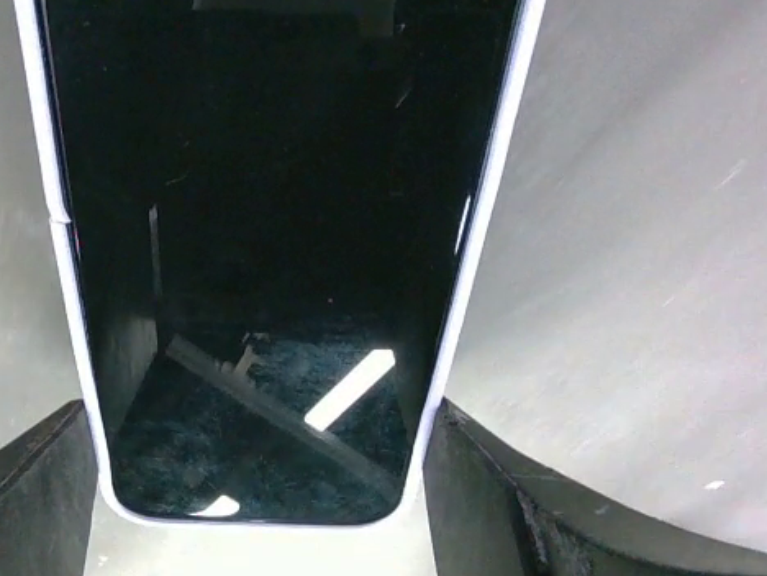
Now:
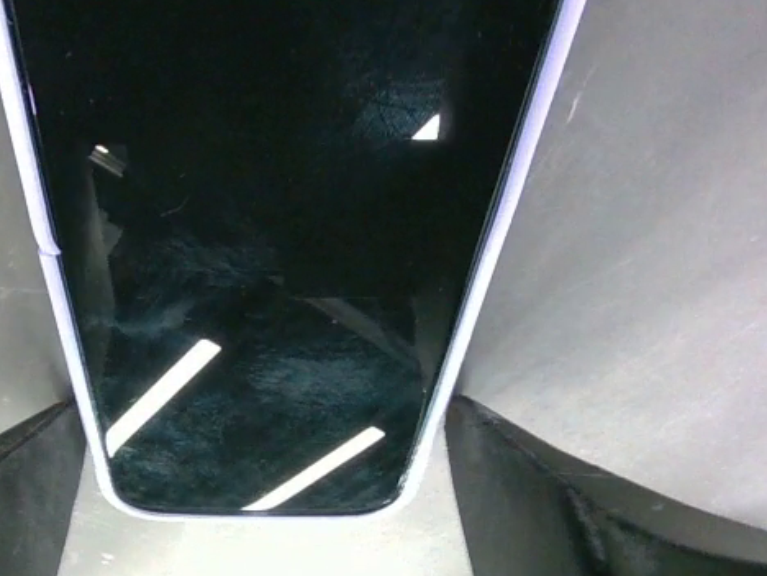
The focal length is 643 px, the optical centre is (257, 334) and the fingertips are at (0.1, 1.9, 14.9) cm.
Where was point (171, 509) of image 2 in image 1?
[169, 513]
